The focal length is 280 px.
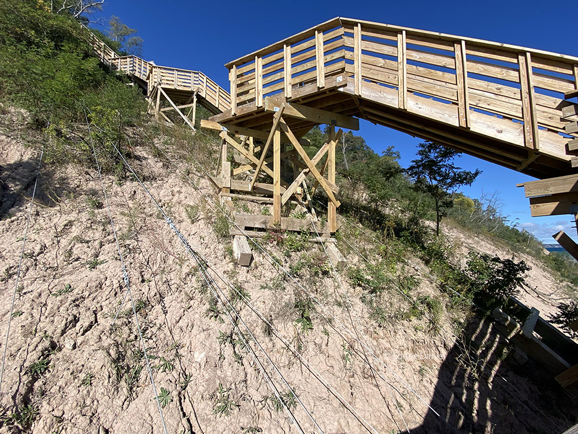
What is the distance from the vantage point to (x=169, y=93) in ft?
56.0

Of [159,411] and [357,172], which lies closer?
[159,411]

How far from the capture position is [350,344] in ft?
14.6

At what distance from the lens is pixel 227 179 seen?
7.73m

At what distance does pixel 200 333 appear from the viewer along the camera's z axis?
3992 millimetres

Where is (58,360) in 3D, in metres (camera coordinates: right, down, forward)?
(-2.61, 1.63, 3.16)

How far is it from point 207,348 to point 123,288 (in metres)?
1.55

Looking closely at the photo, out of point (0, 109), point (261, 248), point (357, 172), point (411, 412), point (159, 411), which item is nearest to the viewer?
point (159, 411)

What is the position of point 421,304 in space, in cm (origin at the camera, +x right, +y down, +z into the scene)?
(256, 170, 541)

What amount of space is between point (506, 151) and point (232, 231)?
5.37 metres

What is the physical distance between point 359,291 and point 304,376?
209 cm

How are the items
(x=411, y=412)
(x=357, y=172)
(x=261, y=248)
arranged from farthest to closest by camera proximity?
1. (x=357, y=172)
2. (x=261, y=248)
3. (x=411, y=412)

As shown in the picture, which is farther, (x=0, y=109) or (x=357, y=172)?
(x=357, y=172)

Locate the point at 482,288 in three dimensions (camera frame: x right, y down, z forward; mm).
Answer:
(4007, 1475, 5762)

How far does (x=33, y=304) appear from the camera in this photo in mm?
3551

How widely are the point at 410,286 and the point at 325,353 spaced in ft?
8.44

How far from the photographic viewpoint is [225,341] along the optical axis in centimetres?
397

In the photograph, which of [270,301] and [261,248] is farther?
[261,248]

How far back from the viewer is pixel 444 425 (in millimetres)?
3867

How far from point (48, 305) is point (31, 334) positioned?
42 cm

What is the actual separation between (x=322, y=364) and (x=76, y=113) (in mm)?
8539

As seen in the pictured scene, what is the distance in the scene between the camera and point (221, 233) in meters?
5.83

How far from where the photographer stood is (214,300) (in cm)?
446
